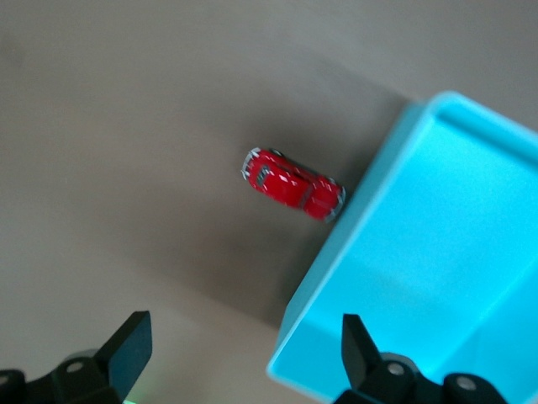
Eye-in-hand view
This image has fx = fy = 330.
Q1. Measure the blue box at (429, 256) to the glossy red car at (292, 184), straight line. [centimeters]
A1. ~19.1 centimeters

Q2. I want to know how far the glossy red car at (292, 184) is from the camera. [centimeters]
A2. ~33.8 centimeters

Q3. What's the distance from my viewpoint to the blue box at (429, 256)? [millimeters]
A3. ~384 millimeters

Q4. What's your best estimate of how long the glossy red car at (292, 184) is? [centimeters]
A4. ~11.5 centimeters

